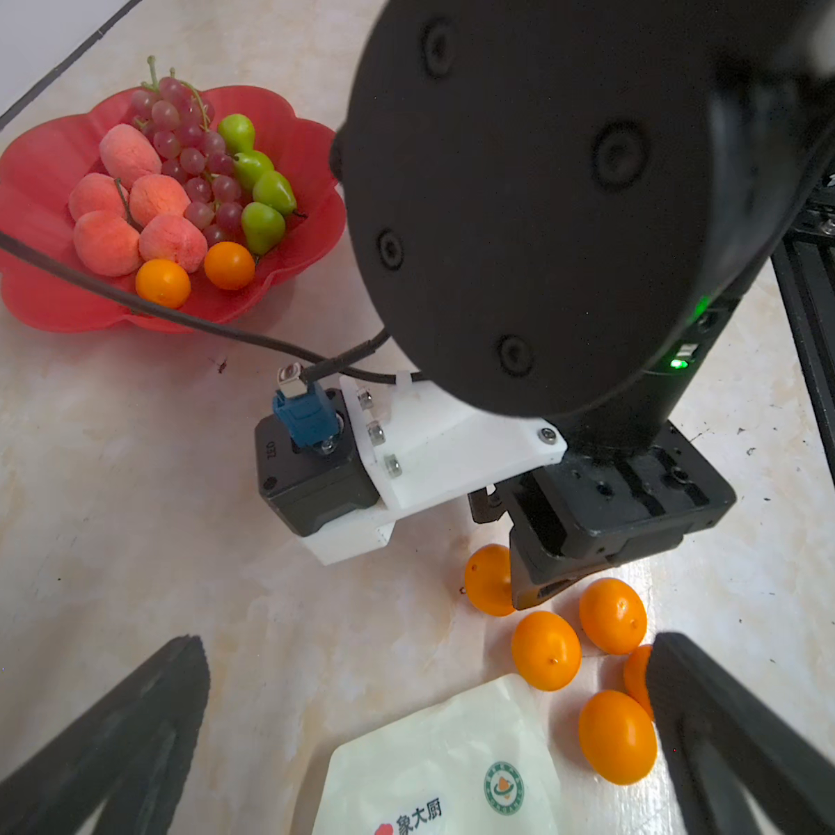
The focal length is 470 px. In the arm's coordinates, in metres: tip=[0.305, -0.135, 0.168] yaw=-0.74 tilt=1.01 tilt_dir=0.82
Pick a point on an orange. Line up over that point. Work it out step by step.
Orange: pixel (618, 737)
Where the gripper would land: (417, 686)
Offset right in the picture ≈ 0.088 m
Offset up in the picture ≈ -0.020 m
Picture right, in the arm's axes = (cos(yaw), sin(yaw)) = (cos(-0.74), sin(-0.74)) = (0.738, -0.674)
Picture up, in the arm's axes = (-sin(yaw), cos(yaw)) = (0.674, 0.738)
Move = offset right · picture right + offset up · picture up = 0.088 · (0.738, -0.674) + (-0.020) · (0.674, 0.738) = (0.051, -0.074) m
New position = tip + move = (0.305, -0.135) + (0.051, -0.074) = (0.356, -0.209) m
Length of the move = √(0.051² + (-0.074)²) = 0.090 m
Already lined up (within 0.02 m)? 0.090 ≥ 0.02, so no
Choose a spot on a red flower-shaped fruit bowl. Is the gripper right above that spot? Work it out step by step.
Red flower-shaped fruit bowl: pixel (51, 154)
Where the gripper would land: (417, 686)
Offset right in the picture ≈ -0.274 m
Offset up in the picture ≈ 0.325 m
Picture right, in the arm's axes = (cos(yaw), sin(yaw)) = (cos(-0.74), sin(-0.74)) = (0.738, -0.674)
Picture up, in the arm's axes = (-sin(yaw), cos(yaw)) = (0.674, 0.738)
Move = offset right · picture right + offset up · picture up = -0.274 · (0.738, -0.674) + 0.325 · (0.674, 0.738) = (0.017, 0.425) m
New position = tip + move = (0.305, -0.135) + (0.017, 0.425) = (0.322, 0.290) m
Length of the move = √(0.017² + 0.425²) = 0.425 m
Lined up (within 0.02 m)? 0.425 ≥ 0.02, so no
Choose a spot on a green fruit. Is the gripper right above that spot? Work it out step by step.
Green fruit: pixel (260, 221)
Where the gripper would land: (417, 686)
Offset right in the picture ≈ -0.115 m
Offset up in the picture ≈ 0.281 m
Picture right, in the arm's axes = (cos(yaw), sin(yaw)) = (cos(-0.74), sin(-0.74)) = (0.738, -0.674)
Picture up, in the arm's axes = (-sin(yaw), cos(yaw)) = (0.674, 0.738)
Move = offset right · picture right + offset up · picture up = -0.115 · (0.738, -0.674) + 0.281 · (0.674, 0.738) = (0.105, 0.285) m
New position = tip + move = (0.305, -0.135) + (0.105, 0.285) = (0.410, 0.150) m
Length of the move = √(0.105² + 0.285²) = 0.304 m
Lined up (within 0.02 m)? 0.304 ≥ 0.02, so no
